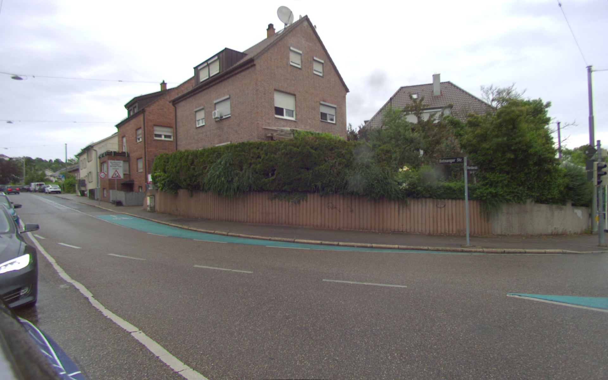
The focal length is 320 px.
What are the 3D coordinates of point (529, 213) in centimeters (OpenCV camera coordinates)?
(1074, 112, 1471)

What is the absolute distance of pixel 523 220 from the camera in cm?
1465

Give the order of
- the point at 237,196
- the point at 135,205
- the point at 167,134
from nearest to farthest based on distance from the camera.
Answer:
the point at 237,196 < the point at 135,205 < the point at 167,134

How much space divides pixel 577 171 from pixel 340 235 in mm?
12341

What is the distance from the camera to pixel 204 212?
17623mm

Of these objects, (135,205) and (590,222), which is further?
(135,205)

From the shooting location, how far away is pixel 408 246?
406 inches

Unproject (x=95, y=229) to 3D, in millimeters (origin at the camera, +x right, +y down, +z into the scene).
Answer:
(-9240, 1781, 14299)

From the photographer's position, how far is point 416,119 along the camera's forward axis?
27975 millimetres

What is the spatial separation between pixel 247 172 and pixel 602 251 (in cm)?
1372

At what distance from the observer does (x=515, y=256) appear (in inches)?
359

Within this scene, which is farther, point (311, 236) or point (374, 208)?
point (374, 208)

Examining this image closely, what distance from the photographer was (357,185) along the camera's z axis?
13.9 meters

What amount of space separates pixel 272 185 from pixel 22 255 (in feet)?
37.0

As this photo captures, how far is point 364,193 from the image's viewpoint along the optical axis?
14210 millimetres

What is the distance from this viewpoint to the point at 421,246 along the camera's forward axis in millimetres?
10261

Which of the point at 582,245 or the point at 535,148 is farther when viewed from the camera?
the point at 535,148

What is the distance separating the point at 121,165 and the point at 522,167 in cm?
3027

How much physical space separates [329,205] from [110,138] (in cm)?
3767

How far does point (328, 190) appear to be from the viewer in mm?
14282

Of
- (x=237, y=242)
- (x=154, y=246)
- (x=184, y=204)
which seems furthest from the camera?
(x=184, y=204)

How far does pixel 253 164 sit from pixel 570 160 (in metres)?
15.8

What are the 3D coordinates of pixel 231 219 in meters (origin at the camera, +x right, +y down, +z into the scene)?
(-3.51, 1.55, 16.36)
